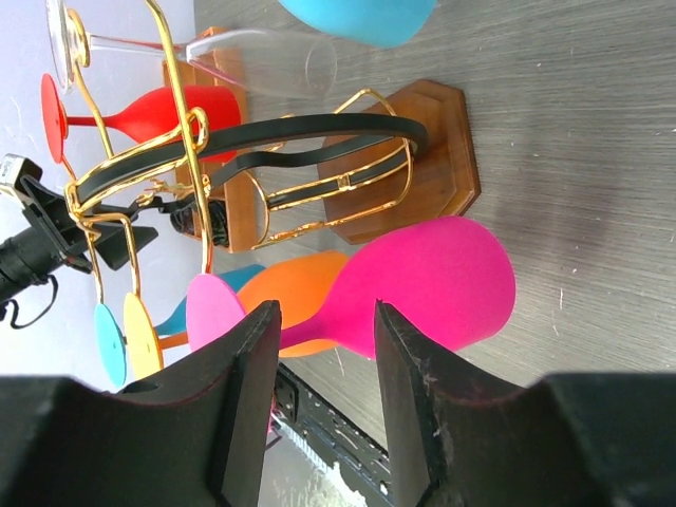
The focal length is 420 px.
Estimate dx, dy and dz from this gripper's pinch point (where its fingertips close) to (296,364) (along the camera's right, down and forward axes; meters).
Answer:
(-0.057, 0.157, 0.531)

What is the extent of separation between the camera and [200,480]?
67 mm

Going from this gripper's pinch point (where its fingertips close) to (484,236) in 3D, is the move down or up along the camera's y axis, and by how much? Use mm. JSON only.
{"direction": "up", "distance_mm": 31}

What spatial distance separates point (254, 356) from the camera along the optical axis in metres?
0.097

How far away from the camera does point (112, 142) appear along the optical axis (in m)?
0.790

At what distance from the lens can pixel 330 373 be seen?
0.598 meters

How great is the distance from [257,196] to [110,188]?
0.461 m

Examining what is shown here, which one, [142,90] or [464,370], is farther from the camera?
[142,90]

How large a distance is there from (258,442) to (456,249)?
161mm

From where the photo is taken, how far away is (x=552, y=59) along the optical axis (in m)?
0.290

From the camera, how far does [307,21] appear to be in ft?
0.827

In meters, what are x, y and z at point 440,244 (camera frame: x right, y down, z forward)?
(0.060, -0.008, 0.230)

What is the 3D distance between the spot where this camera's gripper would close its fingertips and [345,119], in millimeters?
122

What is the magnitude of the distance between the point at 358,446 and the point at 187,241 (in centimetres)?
58.2

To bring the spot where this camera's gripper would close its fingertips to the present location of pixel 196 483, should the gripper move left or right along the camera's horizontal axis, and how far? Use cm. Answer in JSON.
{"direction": "left", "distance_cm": 1.9}

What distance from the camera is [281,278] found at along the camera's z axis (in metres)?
0.316

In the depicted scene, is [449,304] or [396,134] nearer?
[449,304]

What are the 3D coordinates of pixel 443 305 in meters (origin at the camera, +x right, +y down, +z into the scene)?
(0.057, 0.025, 0.215)

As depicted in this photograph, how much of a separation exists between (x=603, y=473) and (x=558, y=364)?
0.342 m

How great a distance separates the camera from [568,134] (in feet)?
0.953

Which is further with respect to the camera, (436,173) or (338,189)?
(338,189)

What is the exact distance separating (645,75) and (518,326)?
0.198 meters

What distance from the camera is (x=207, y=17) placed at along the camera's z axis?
71.9cm

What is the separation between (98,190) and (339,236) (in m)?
0.325

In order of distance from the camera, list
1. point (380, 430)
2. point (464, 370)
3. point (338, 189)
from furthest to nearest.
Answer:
point (380, 430), point (338, 189), point (464, 370)

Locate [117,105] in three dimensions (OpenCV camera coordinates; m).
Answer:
(-0.407, -0.291, 0.780)

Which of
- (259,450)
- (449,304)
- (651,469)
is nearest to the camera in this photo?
(651,469)
